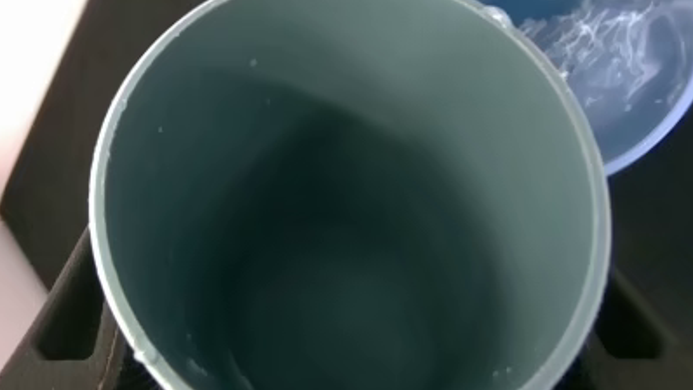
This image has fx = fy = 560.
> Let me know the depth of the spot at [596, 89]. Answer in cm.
23.8 cm
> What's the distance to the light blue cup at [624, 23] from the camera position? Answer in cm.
23.3 cm
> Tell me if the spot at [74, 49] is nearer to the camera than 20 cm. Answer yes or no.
No
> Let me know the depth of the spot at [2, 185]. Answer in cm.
46.4 cm
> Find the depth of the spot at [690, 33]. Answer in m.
0.222 m
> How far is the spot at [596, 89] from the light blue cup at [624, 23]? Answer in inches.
1.0 in
